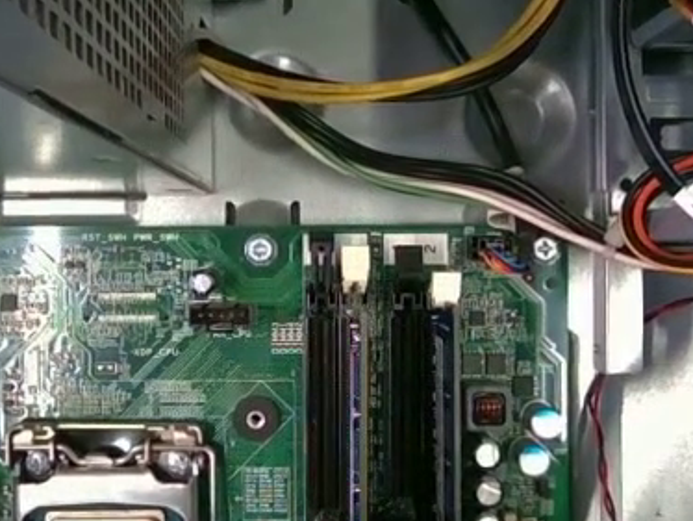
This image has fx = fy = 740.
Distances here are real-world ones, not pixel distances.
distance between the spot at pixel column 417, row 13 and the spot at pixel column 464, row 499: 12.6 cm.
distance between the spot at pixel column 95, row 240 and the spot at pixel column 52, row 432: 5.0 cm.
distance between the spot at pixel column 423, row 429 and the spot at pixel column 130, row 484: 7.4 cm.
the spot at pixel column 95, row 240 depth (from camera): 18.7 cm.
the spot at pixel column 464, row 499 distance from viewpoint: 18.1 cm.
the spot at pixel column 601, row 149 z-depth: 19.8 cm.
